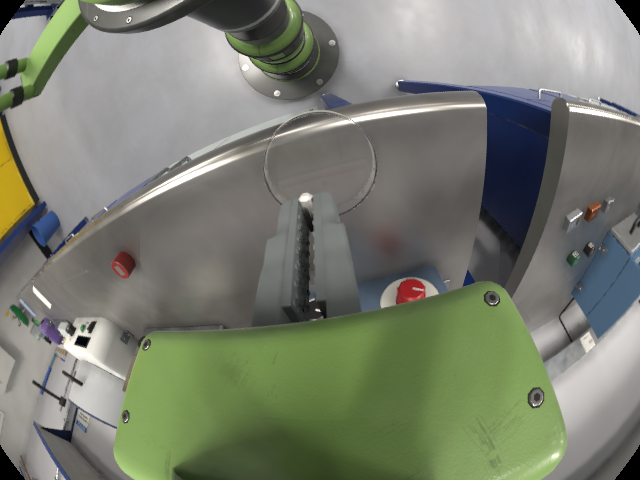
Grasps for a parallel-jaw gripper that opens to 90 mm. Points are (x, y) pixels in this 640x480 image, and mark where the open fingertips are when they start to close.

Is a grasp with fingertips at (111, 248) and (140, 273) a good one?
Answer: Yes

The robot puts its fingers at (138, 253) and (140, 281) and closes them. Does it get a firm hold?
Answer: No

